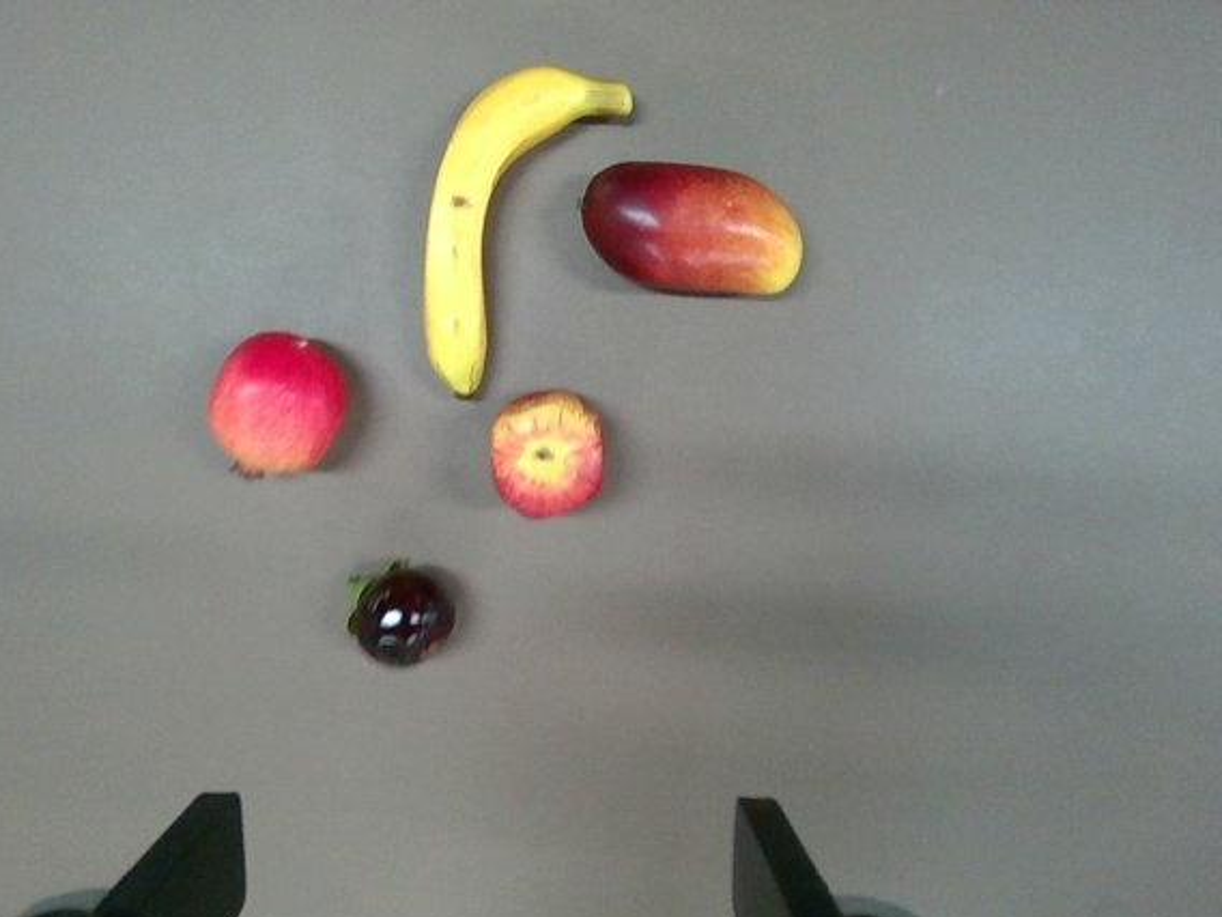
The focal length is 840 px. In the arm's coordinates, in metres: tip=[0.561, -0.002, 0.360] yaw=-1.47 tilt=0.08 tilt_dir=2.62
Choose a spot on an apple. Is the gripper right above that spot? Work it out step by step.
Apple: at (547, 455)
Spot straight below the gripper: (551, 537)
Offset right in the image ≈ 0.001 m
Offset up in the image ≈ 0.055 m
Image right, in the arm's axes = (cos(yaw), sin(yaw)) = (cos(-1.47), sin(-1.47)) = (0.101, -0.995)
Image up, in the arm's axes = (-sin(yaw), cos(yaw)) = (0.995, 0.101)
Move = offset right · image right + offset up · image up = 0.001 · (0.101, -0.995) + 0.055 · (0.995, 0.101) = (0.055, 0.005) m
Goal = tip + move = (0.561, -0.002) + (0.055, 0.005) = (0.616, 0.003) m
Length of the move = √(0.055² + 0.005²) = 0.055 m
Lined up (within 0.02 m)? 0.055 ≥ 0.02, so no
